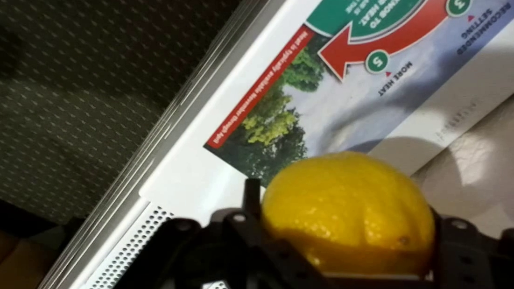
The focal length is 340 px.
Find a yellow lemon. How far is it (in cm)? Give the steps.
Position in the image: (349, 199)
Edge pixels: (262, 215), (432, 215)
Apparent size = 432 - 262 = 170 px
True size ≈ 6.5 cm
Distance from the camera = focal length × true size / apparent size = 340 × 6.5 / 170 = 13.0 cm
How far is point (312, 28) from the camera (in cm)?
15.7
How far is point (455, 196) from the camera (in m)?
0.18
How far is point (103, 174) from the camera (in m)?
0.89
